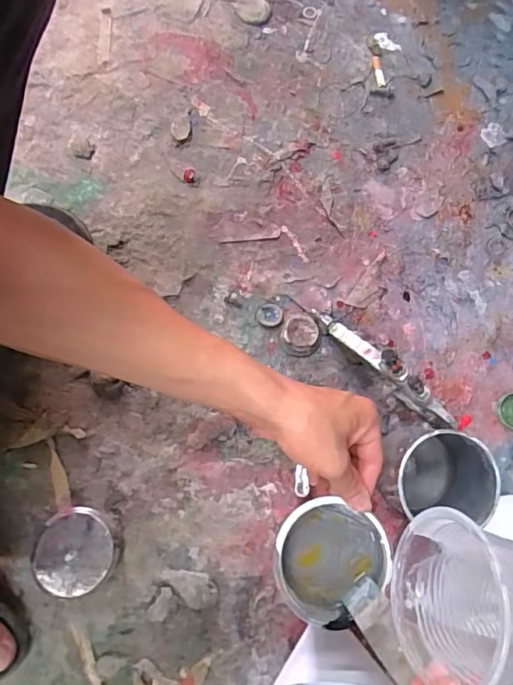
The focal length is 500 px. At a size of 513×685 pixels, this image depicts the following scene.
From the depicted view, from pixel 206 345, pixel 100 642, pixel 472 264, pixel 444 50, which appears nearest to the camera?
pixel 206 345

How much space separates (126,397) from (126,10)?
1.739ft

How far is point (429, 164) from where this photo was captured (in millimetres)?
613

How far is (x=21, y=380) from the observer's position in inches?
22.68

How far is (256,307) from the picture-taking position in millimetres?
581

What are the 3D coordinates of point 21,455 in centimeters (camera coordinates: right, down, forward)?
(-23.5, 11.0, 55.9)

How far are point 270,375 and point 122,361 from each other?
0.336ft

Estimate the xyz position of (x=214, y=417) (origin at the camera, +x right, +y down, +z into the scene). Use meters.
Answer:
(-0.038, 0.076, 0.557)

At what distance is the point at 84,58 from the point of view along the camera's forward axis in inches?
26.21

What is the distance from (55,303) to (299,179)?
1.266ft

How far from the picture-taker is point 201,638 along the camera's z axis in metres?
0.52

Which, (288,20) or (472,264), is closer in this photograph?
(472,264)

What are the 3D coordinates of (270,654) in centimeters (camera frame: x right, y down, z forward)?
(2.0, 29.4, 50.9)

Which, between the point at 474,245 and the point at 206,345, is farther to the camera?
the point at 474,245

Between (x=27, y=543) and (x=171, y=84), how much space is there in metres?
0.56

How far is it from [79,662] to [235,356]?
1.178ft

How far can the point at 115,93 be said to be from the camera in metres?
0.65

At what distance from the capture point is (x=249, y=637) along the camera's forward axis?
0.52m

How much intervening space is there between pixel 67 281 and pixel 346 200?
390 mm

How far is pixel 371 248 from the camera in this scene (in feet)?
1.95

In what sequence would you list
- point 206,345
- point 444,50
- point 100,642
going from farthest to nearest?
1. point 444,50
2. point 100,642
3. point 206,345

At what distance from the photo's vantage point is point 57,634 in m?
0.53

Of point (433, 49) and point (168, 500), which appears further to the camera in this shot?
point (433, 49)
